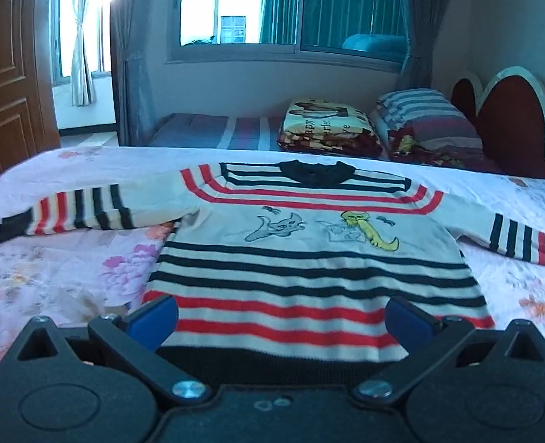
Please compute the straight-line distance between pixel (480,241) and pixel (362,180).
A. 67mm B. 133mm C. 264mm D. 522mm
C.

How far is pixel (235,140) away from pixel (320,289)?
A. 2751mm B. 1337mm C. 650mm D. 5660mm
B.

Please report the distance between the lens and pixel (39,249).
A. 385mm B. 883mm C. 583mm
A.

